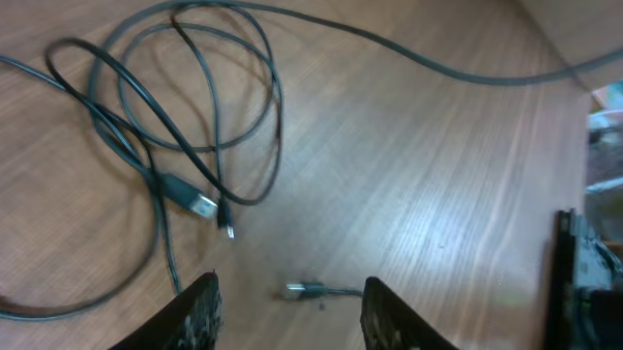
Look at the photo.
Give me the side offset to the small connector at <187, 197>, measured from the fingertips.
Left 6.8 cm
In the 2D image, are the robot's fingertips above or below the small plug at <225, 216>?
Below
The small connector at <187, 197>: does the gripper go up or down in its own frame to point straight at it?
Down
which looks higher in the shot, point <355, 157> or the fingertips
Point <355, 157>
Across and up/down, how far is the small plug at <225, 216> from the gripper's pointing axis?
Left 4.7 cm; down 5.5 cm
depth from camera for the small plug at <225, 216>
22.7 cm
